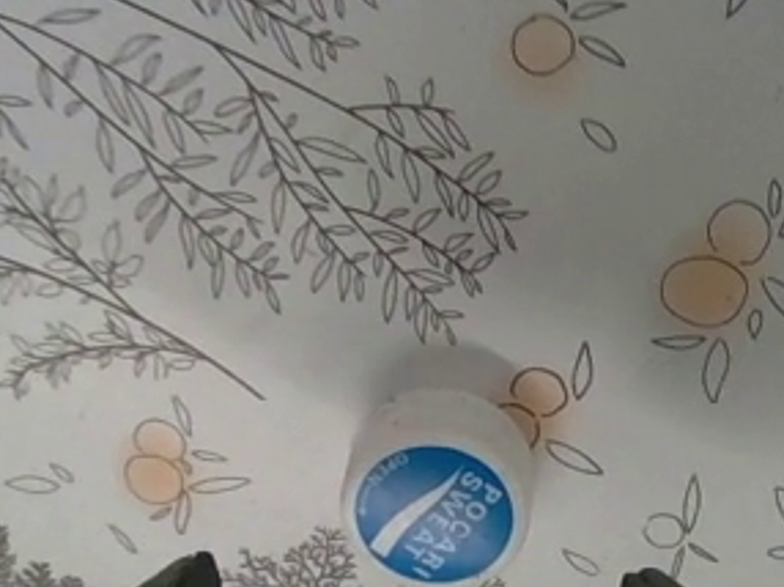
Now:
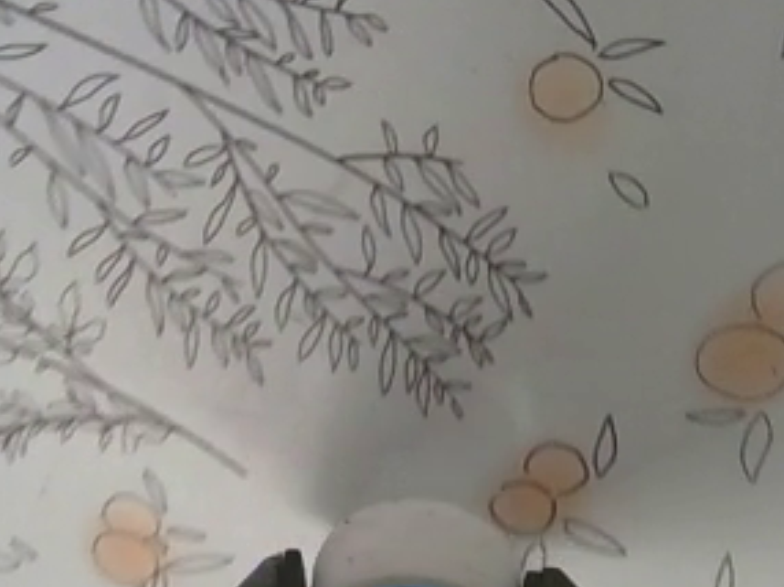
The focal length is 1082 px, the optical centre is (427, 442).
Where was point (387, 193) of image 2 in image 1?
[390, 139]
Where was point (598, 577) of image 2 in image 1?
[581, 496]
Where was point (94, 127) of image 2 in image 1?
[138, 82]
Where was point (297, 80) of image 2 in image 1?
[313, 40]
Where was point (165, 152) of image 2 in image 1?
[199, 103]
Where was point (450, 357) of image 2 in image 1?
[445, 288]
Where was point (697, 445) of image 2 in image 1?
[664, 369]
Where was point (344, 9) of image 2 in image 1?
out of view
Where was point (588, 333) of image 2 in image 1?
[565, 265]
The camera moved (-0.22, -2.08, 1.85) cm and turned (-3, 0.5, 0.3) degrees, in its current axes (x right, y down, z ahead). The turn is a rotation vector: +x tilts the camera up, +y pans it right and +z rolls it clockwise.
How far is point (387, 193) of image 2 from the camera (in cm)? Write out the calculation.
In image 1: (390, 139)
Lens distortion: small
With the camera's turn undone = (390, 139) rotated by (3, -0.5, -0.3) degrees = (378, 77)
Disparity in y = 77 - 193 = -116 px
Pixels from centre = 77 - 442 = -365 px
Depth = (focal length × move down - pixels from centre × move ahead) / disparity = (1082 × (-2.08) - (-365) × 1.85) / (-116) = (-2250.56 - (-675.25)) / (-116) = -1575.31 / (-116) = 13.6 cm
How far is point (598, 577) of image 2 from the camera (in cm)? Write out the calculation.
In image 1: (581, 496)
Lens distortion: small
With the camera's turn undone = (581, 496) rotated by (3, -0.5, -0.3) degrees = (571, 438)
Disparity in y = 438 - 577 = -139 px
Pixels from centre = 438 - 442 = -4 px
Depth = (focal length × move down - pixels from centre × move ahead) / disparity = (1082 × (-2.08) - (-4) × 1.85) / (-139) = (-2250.56 - (-7.4)) / (-139) = -2243.16 / (-139) = 16.1 cm
